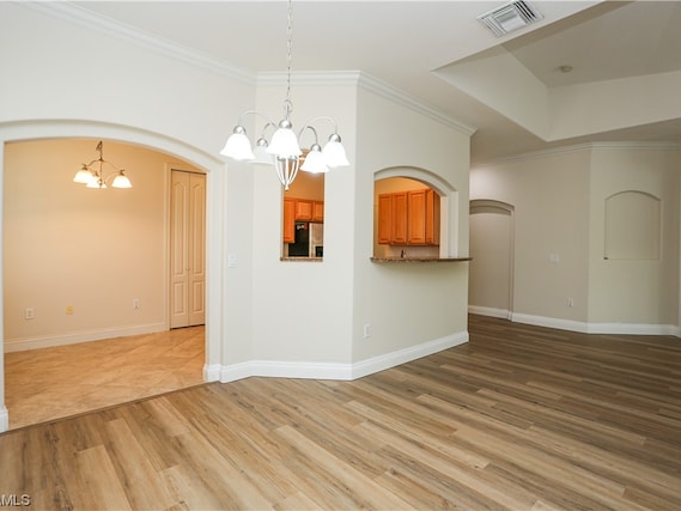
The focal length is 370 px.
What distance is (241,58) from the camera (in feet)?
11.2

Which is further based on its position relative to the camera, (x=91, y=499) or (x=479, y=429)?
(x=479, y=429)

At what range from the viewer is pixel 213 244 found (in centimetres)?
366

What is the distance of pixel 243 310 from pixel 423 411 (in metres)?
1.95

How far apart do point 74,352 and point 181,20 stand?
158 inches

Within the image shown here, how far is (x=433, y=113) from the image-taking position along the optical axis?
4.58m

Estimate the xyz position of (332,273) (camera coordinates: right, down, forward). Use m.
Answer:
(-0.09, 0.18, 3.77)

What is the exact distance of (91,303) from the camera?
16.7 feet

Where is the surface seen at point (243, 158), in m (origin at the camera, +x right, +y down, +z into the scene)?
(-0.52, -0.52, 1.98)

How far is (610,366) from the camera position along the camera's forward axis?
171 inches

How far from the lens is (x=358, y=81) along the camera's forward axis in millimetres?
3690

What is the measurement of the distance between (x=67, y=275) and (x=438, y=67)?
5.21 metres

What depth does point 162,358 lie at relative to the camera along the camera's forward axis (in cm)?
438

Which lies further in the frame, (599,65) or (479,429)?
(599,65)

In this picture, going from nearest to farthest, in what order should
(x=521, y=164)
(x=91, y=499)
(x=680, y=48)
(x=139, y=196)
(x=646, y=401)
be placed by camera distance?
(x=91, y=499)
(x=646, y=401)
(x=680, y=48)
(x=139, y=196)
(x=521, y=164)

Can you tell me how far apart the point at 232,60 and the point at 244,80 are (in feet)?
0.77

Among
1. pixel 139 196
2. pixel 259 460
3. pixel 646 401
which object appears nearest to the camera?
pixel 259 460

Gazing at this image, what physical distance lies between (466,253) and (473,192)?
2.68 meters

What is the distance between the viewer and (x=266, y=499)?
6.47 ft

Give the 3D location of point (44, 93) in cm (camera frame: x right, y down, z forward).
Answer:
(-215, -117, 265)

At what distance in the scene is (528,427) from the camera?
2.83 meters

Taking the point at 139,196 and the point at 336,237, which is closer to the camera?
the point at 336,237

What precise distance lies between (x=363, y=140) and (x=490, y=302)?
5.08 m
